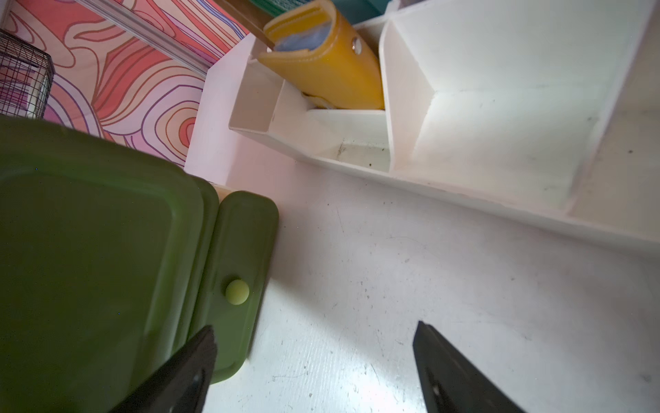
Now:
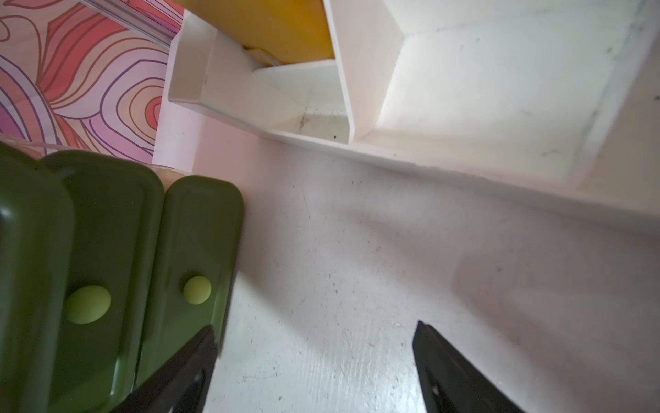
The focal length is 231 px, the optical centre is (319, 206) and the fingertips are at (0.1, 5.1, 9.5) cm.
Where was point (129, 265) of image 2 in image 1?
[185, 266]
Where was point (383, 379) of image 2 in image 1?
[411, 373]
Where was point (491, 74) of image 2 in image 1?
[503, 127]
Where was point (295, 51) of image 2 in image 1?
[351, 101]
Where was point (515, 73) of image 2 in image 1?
[521, 128]
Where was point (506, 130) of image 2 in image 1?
[515, 169]
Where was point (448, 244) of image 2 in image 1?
[469, 257]
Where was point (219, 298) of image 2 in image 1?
[253, 301]
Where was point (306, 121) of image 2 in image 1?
[343, 150]
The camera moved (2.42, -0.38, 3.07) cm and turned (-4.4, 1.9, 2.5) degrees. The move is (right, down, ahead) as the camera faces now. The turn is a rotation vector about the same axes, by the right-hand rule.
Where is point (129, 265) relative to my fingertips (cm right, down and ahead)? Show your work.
In image 1: (185, 266)
Lens distortion: small
Without the rotation = (185, 266) rotated by (4.4, -1.9, -2.5) degrees = (179, 254)
Shift in x = 179 − 129 = 50 px
Pixels from centre = 179 − 319 = -140 px
Depth = (focal length × move right − pixels from centre × move ahead) ÷ shift = (231 × 2.42 − (-140) × 3.07) ÷ 50 = (559.02 − (-429.8)) ÷ 50 = 988.82 ÷ 50 = 19.8 cm
Right of the camera ≈ -16.3 cm
Down from the camera ≈ 4.8 cm
From the fingertips = (right, down, depth) − fingertips = (-16.3, 4.8, 19.8) − (0.1, 5.1, 9.5) = (-16.4, -0.3, 10.3) cm
If I closed now, would that point be between the fingertips? no
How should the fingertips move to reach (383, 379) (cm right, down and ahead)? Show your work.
In image 1: (411, 373)
Lens distortion: small
Without the rotation = (411, 373) rotated by (4.4, -1.9, -2.5) degrees = (404, 342)
Shift in y = 342 − 379 = -37 px
Pixels from centre = 342 − 206 = 136 px
Depth = (focal length × move down − pixels from centre × move ahead) ÷ shift = (231 × (-0.38) − 136 × 3.07) ÷ (-37) = (-87.78 − 417.52) ÷ (-37) = -505.3 ÷ (-37) = 13.7 cm
Right of the camera ≈ 3.8 cm
Down from the camera ≈ 9.6 cm
From the fingertips = (right, down, depth) − fingertips = (3.8, 9.6, 13.7) − (0.1, 5.1, 9.5) = (3.7, 4.5, 4.2) cm
If I closed now, would that point be between the fingertips? no
